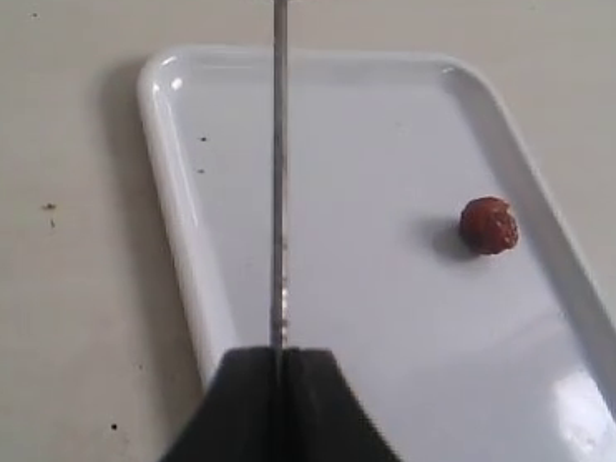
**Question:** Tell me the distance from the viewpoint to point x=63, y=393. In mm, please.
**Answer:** 271

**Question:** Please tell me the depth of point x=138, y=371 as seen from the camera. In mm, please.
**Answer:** 284

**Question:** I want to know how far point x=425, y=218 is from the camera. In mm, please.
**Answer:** 369

